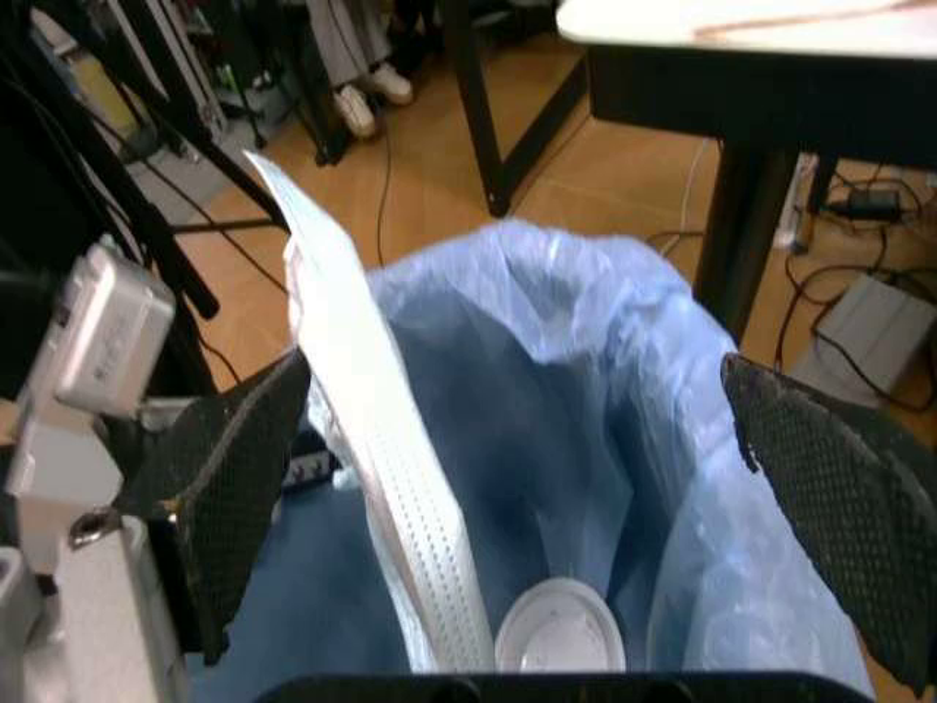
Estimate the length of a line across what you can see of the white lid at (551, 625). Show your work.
Real size ~ 7.7 cm
Edge pixels: (501, 625), (617, 625)
Size in pixels = 617 - 501 = 116 px
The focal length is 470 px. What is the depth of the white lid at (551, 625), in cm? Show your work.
Distance from the camera = focal length * real size / size in pixels = 470 * 7.7 / 116 = 31.2 cm
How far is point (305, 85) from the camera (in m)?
1.776
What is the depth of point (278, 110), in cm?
217.3
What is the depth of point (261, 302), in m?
1.617
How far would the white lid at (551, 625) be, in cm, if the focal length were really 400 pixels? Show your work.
Distance from the camera = focal length * real size / size in pixels = 400 * 7.7 / 116 = 26.6 cm
